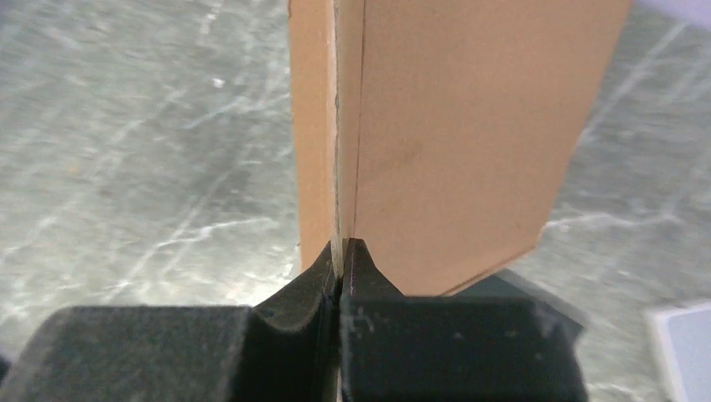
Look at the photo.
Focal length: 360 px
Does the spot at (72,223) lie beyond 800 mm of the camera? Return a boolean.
False
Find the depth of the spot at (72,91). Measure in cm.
47.2
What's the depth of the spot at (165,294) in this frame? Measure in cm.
45.0
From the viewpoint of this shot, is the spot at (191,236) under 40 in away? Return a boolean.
True
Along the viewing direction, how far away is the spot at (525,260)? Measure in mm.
399
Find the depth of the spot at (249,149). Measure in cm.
44.0
